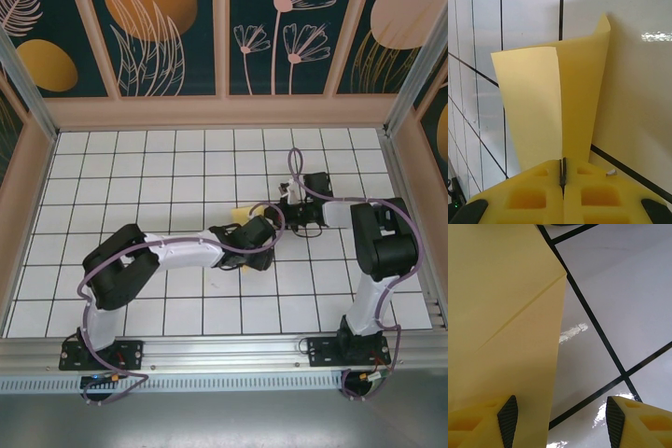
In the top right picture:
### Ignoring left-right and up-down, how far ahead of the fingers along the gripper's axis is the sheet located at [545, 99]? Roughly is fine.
Still 3 centimeters.

